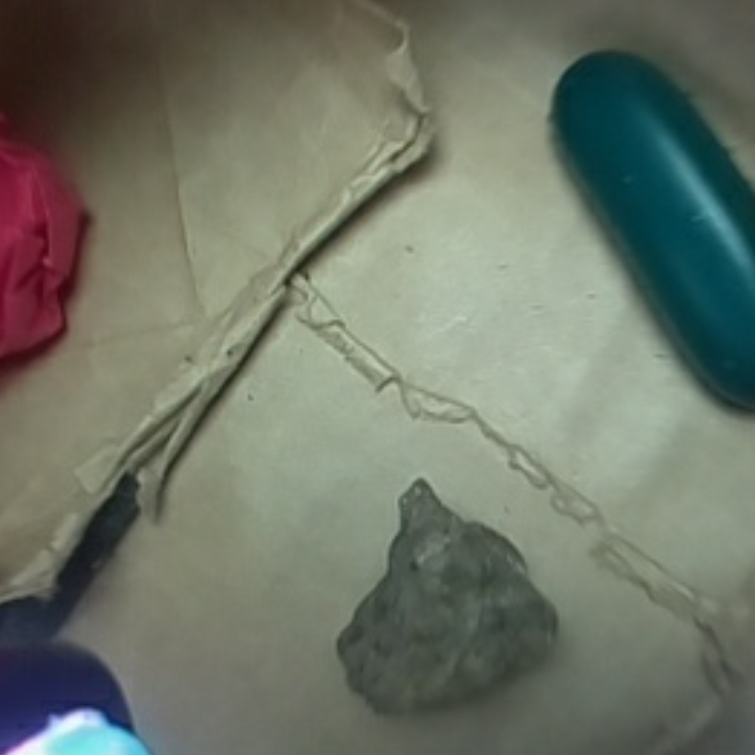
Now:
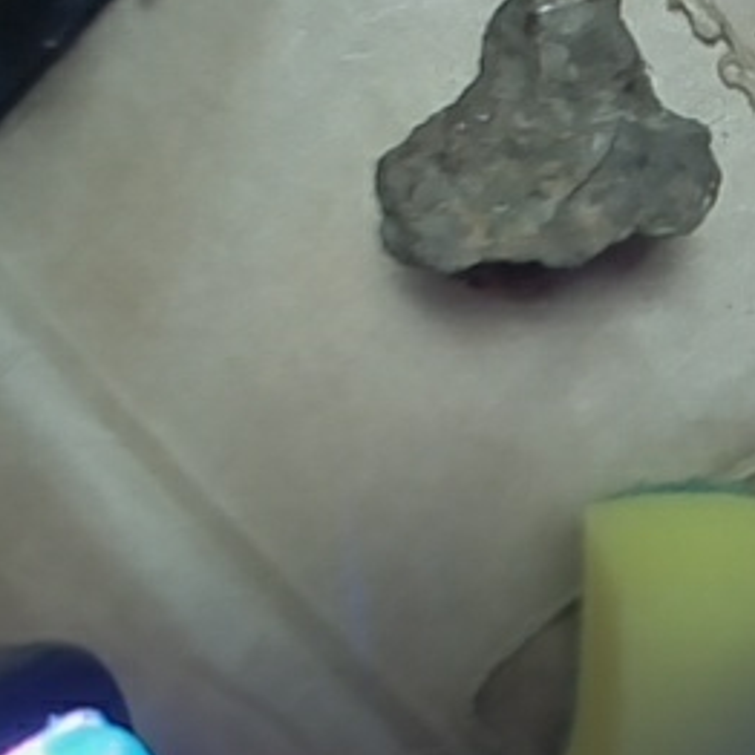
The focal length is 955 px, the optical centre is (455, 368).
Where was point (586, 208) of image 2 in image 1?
[474, 660]
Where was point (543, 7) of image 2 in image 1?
[419, 557]
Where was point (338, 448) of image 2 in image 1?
out of view
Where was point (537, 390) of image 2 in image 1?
[476, 741]
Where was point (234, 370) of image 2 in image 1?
out of view
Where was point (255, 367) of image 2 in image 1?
out of view
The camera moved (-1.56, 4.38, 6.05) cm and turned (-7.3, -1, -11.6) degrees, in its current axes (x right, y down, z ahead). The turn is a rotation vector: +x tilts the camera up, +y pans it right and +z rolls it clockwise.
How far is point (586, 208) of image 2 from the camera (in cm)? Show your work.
Same point in image 1: (474, 660)
Lens distortion: small
With the camera's turn undone = (474, 660) rotated by (7.3, 1, 11.6) degrees = (444, 532)
Disparity in y = 532 − 208 = 324 px
Pixels from centre = 532 − 368 = 164 px
Depth = (focal length × move down − pixels from centre × move ahead) ÷ disparity = (955 × 4.38 − 164 × 6.05) ÷ 324 = (4182.9 − 992.2) ÷ 324 = 3190.7 ÷ 324 = 9.8 cm
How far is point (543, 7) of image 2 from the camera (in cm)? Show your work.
Same point in image 1: (419, 557)
Lens distortion: small
With the camera's turn undone = (419, 557) rotated by (7.3, 1, 11.6) degrees = (412, 425)
Disparity in y = 425 − 7 = 418 px
Pixels from centre = 425 − 368 = 57 px
Depth = (focal length × move down − pixels from centre × move ahead) ÷ disparity = (955 × 4.38 − 57 × 6.05) ÷ 418 = (4182.9 − 344.85) ÷ 418 = 3838.05 ÷ 418 = 9.2 cm
